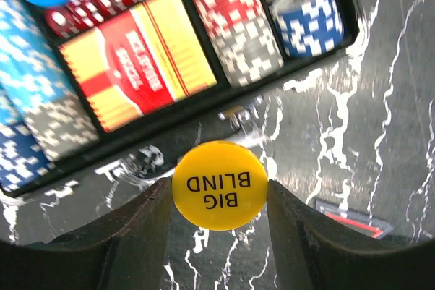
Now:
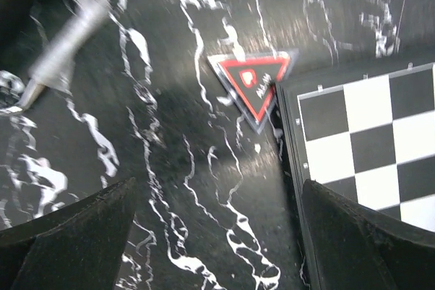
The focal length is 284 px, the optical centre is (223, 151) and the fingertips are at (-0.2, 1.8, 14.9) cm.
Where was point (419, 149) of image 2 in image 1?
out of view
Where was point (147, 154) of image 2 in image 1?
[232, 249]
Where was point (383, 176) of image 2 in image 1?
out of view
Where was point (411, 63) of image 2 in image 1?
out of view
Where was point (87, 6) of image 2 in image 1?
[248, 130]
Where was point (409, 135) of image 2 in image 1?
out of view
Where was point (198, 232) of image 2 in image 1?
out of view
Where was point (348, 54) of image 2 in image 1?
[426, 241]
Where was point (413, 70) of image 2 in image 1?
out of view
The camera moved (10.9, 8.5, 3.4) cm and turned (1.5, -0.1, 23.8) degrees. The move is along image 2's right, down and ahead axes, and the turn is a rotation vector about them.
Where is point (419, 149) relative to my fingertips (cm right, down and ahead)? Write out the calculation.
Match in image 1: out of view, so can't triangulate
Depth ~ 22.6 cm
Right of the camera ~ 15.9 cm
Down from the camera ~ -0.2 cm
From the fingertips = (right, down, depth) - fingertips = (15.9, -0.2, 22.6) - (-0.2, 1.8, 14.9) = (16.1, -2.0, 7.7) cm
Is that point where the fingertips would close? no
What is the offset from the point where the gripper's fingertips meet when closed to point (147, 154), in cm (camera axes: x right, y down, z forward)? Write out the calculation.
Match in image 1: (232, 249)
Lens distortion: small
Without the rotation = (232, 249) rotated by (-1.5, 0.1, -23.8) degrees = (273, 245)
Disparity in x = 273 - 147 = 126 px
Pixels from centre = 273 - 223 = 50 px
Depth = (focal length * move right - pixels from centre * move ahead) / disparity = (284 * 10.9 - 50 * 3.4) / 126 = (3095.6 - 170) / 126 = 2925.6 / 126 = 23.2 cm
Right of the camera = (x - centre x) * depth / focal length = (147 - 223) * 23.2 / 284 = -6.2 cm
Down from the camera = (y - centre y) * depth / focal length = (154 - 151) * 23.2 / 284 = 0.2 cm
From the fingertips = (right, down, depth) - fingertips = (-6.2, 0.2, 23.2) - (-0.2, 1.8, 14.9) = (-6.0, -1.6, 8.3) cm
Is that point where the fingertips would close? no
